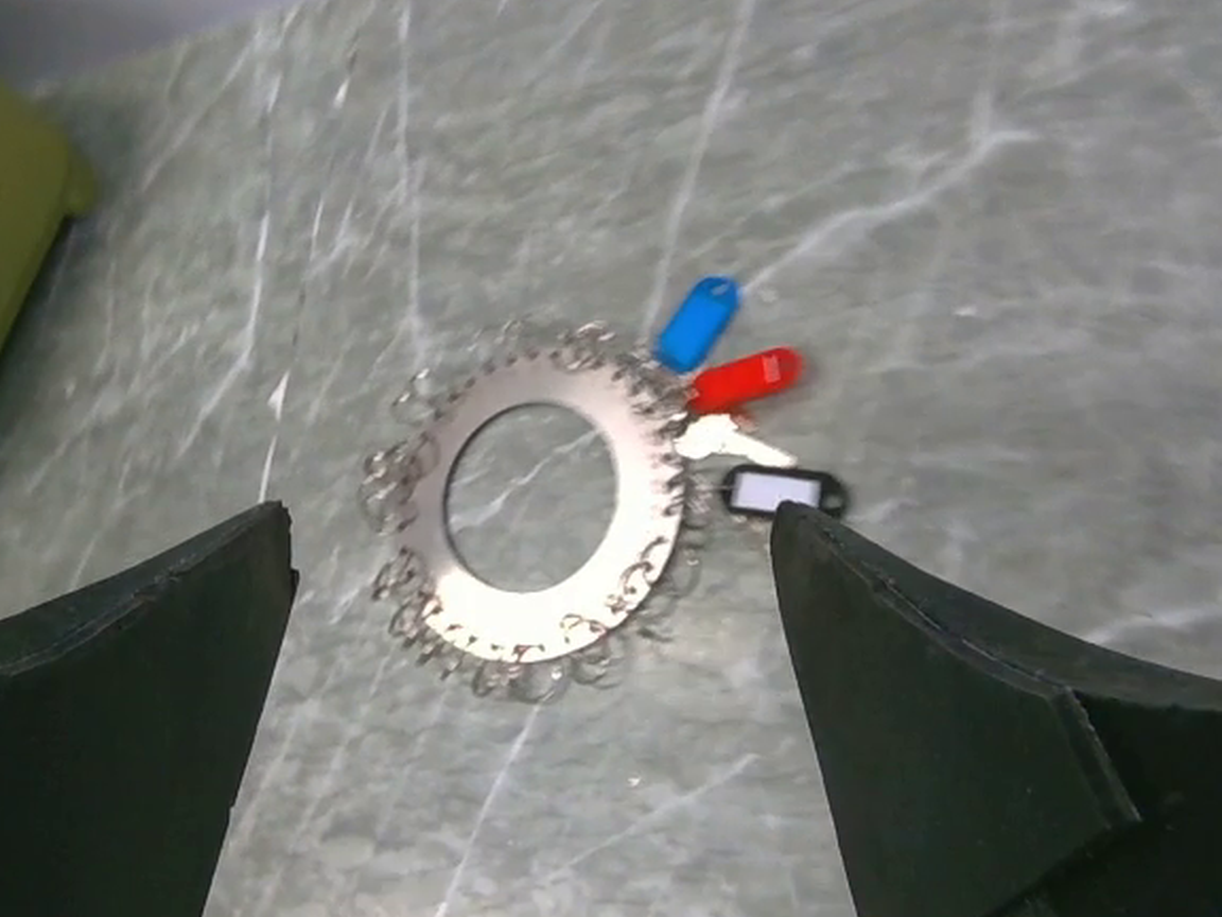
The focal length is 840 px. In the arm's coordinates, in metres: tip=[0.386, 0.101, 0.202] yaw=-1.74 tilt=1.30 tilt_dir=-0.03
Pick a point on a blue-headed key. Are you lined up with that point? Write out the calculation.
Blue-headed key: pixel (709, 304)
Where the gripper would land if lowered straight down: (768, 646)
Error right in the picture ≈ -0.010 m
Error up in the picture ≈ 0.142 m
Picture right, in the arm's axes = (cos(yaw), sin(yaw)) = (cos(-1.74), sin(-1.74)) = (-0.168, -0.986)
Picture up, in the arm's axes = (-sin(yaw), cos(yaw)) = (0.986, -0.168)
Move = error right × picture right + error up × picture up = -0.010 × (-0.168, -0.986) + 0.142 × (0.986, -0.168) = (0.142, -0.014) m
Goal = tip + move = (0.386, 0.101) + (0.142, -0.014) = (0.528, 0.087) m
Distance to move = √(0.142² + (-0.014)²) = 0.143 m
Lined up (within 0.02 m)? 0.143 ≥ 0.02, so no
